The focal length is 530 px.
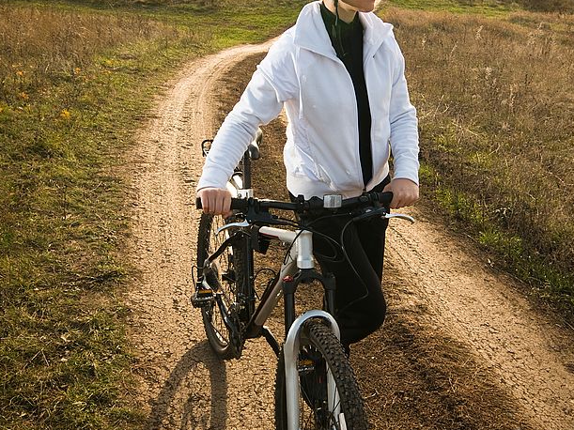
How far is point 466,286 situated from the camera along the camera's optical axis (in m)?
5.08

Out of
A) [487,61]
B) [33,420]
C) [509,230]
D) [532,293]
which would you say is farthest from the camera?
[487,61]

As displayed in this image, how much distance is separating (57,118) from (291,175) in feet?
23.4

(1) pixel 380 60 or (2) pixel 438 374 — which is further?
(2) pixel 438 374

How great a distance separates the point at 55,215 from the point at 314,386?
4.66 m

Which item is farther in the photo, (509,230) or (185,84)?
(185,84)

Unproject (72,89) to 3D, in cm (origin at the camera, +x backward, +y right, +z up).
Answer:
(-1013, -403, 238)

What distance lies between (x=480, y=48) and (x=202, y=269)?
492 inches

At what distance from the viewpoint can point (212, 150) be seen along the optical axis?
2.38 meters

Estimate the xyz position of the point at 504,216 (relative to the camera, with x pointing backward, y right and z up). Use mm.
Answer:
(-6093, 2557, -15)

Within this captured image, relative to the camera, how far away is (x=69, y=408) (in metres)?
3.63

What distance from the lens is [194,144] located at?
8.26 metres

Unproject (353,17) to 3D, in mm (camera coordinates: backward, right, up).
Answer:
(-2533, 327, 968)

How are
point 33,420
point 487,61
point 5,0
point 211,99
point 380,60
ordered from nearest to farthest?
point 380,60
point 33,420
point 211,99
point 487,61
point 5,0

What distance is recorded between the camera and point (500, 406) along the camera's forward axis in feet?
12.1

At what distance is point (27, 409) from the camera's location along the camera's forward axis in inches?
142

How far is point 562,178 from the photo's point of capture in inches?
271

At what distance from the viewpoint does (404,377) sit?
3.96 meters

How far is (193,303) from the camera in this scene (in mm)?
3977

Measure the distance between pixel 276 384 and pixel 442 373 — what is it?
1.95 m

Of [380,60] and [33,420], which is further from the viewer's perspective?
[33,420]

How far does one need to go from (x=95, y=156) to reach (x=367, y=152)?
6009mm

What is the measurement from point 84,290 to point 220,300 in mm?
1670
